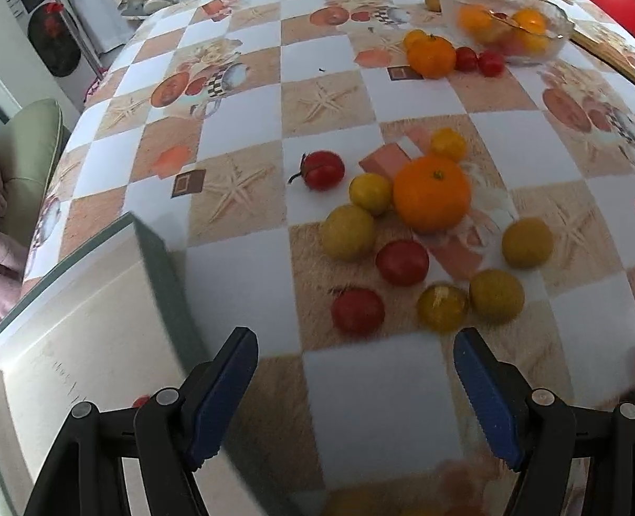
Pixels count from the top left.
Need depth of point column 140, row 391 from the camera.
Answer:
Point column 140, row 391 lies at roughly 14.1 cm from the camera.
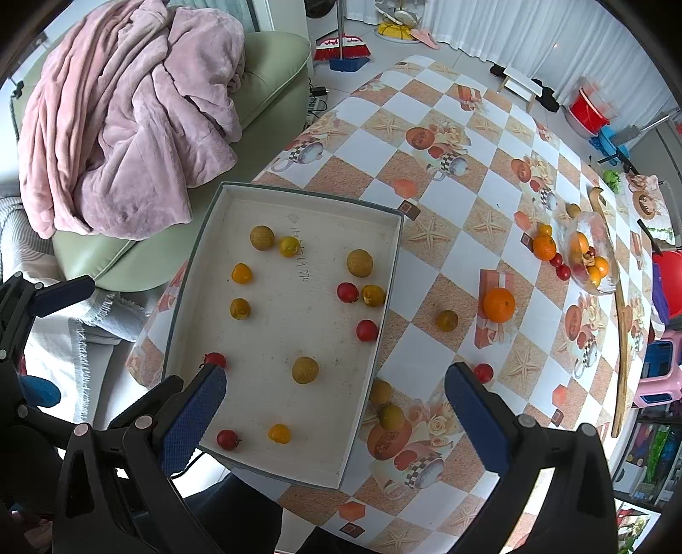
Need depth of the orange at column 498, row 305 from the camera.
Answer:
The orange at column 498, row 305 lies at roughly 23.4 cm from the camera.
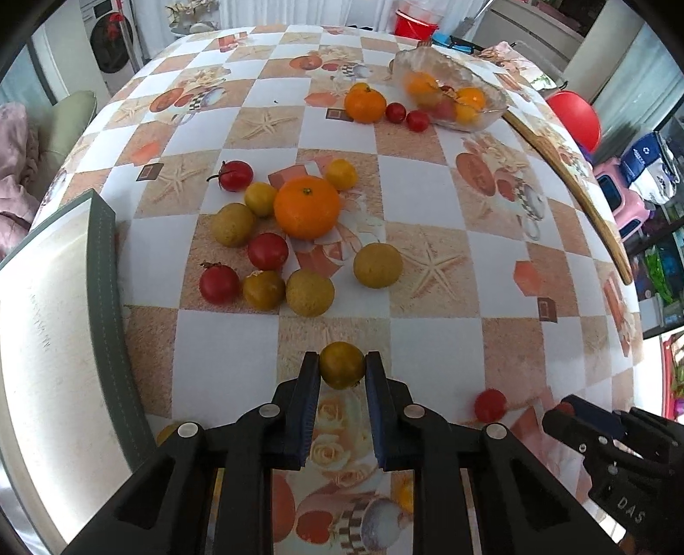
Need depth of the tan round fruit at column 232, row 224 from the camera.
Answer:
The tan round fruit at column 232, row 224 lies at roughly 14.1 cm from the camera.
